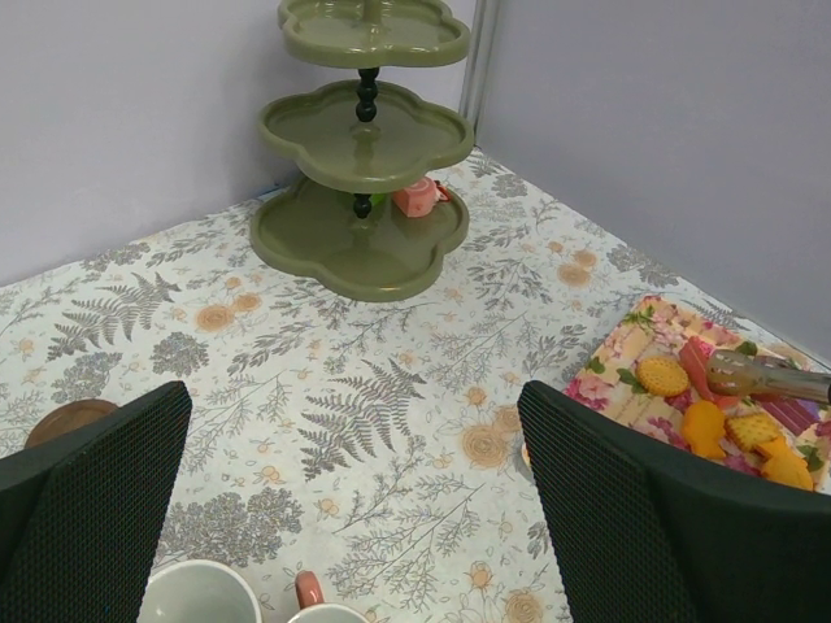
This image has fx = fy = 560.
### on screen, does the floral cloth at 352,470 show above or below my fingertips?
below

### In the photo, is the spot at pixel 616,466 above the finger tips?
no

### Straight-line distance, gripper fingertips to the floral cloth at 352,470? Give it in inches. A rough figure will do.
14

